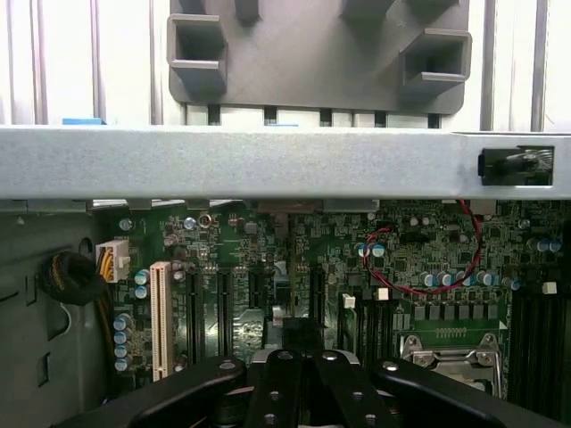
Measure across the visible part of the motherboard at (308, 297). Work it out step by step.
True size ≈ 27.3 cm
Edges: (114, 296), (512, 299)
Size in pixels = sqrt((512 - 114)^2 + (299 - 296)^2) = 398 px
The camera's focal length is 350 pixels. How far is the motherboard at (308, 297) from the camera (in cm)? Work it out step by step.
Distance = focal length * true size / size in pixels = 350 * 27.3 / 398 = 24.0 cm
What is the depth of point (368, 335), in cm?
23.9
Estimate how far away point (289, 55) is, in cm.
24.0
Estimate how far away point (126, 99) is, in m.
0.240
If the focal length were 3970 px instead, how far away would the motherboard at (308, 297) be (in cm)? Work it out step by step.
Distance = focal length * true size / size in pixels = 3970 * 27.3 / 398 = 272.3 cm
